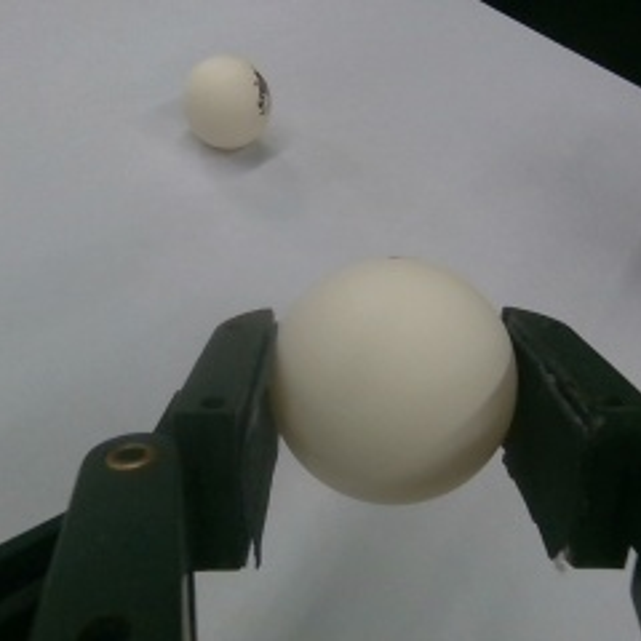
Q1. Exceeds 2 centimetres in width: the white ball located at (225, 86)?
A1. yes

